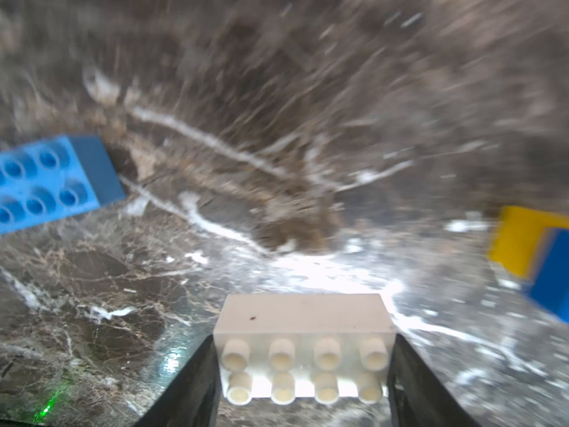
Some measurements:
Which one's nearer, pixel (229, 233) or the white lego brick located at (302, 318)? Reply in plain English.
Checking pixel (229, 233) against the white lego brick located at (302, 318), the one with less depth is the white lego brick located at (302, 318).
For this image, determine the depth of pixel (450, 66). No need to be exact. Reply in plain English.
Along the camera's viewing axis, pixel (450, 66) is 112 millimeters out.
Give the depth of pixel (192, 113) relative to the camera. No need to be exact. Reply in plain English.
Measured from the camera, pixel (192, 113) is 124 millimeters away.
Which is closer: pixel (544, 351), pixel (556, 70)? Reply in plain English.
Of the two, pixel (544, 351) and pixel (556, 70), the one nearest the camera is pixel (556, 70).
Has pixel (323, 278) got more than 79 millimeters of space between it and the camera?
Yes
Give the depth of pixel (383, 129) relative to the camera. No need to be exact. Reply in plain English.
Pixel (383, 129) is at a depth of 121 millimeters.
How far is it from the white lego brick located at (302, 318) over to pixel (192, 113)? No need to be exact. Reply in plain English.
The straight-line distance between the white lego brick located at (302, 318) and pixel (192, 113) is 105 millimeters.
